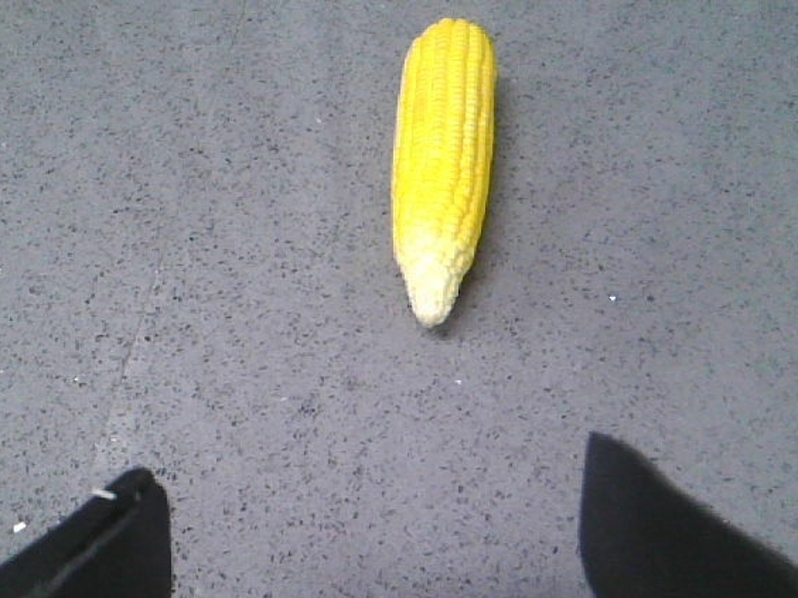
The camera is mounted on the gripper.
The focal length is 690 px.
How far is the corn displaced vertically from the end effector's aim, in the end effector frame?
up 44 millimetres
how much further does the gripper need to advance to be level with the corn
247 millimetres
Can you see if the corn is left of the fingertips? Yes or no?
no
